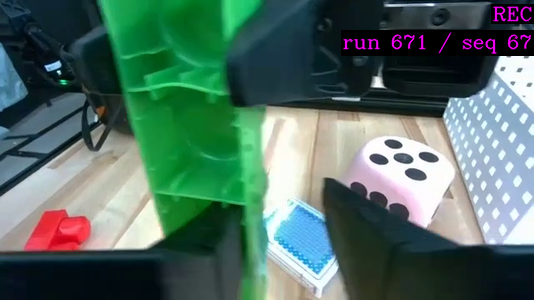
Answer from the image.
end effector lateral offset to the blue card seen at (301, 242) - 23 millimetres to the right
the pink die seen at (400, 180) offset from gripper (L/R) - 102 millimetres to the right
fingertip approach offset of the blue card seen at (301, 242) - 107 millimetres
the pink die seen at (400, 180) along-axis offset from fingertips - 106 millimetres
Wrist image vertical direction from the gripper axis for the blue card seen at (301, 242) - down
